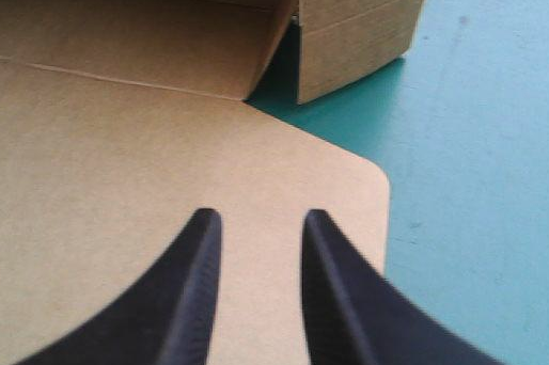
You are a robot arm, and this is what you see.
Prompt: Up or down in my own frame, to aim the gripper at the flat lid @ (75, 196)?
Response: down

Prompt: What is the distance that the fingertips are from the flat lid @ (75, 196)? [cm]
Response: 19.7 centimeters

